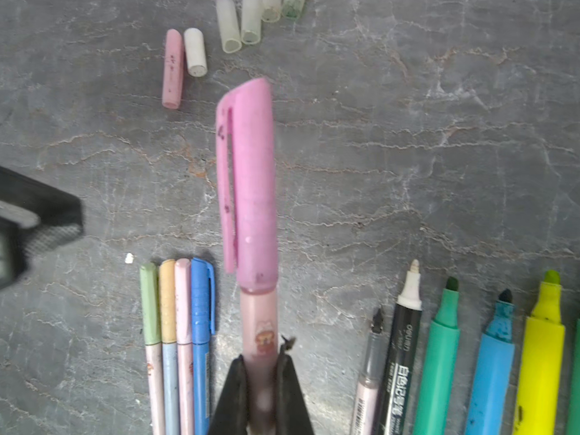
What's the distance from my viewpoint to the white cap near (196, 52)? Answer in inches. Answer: around 8.5 in
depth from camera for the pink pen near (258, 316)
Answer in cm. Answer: around 8.5 cm
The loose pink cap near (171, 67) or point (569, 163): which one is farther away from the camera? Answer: the loose pink cap near (171, 67)
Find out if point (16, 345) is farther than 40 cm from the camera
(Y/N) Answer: N
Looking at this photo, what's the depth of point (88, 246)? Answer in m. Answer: around 0.240 m
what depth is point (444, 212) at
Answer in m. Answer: around 0.189 m
